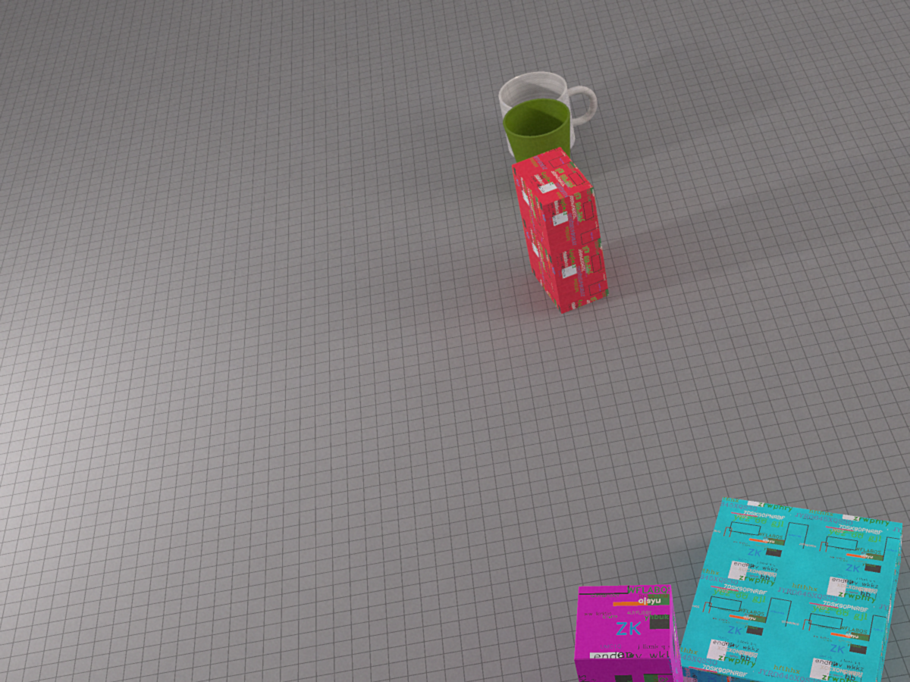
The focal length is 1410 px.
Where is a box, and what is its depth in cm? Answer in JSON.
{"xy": [561, 229], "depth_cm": 156.4}
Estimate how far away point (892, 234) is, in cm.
163.7
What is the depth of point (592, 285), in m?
1.631
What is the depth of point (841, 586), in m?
1.227
